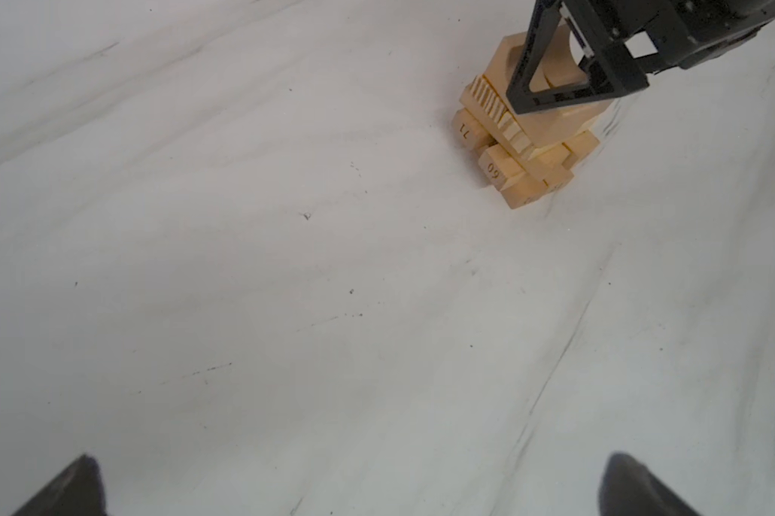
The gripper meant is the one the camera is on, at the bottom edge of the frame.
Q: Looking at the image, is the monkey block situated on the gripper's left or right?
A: right
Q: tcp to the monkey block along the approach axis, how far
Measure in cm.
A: 22.5 cm
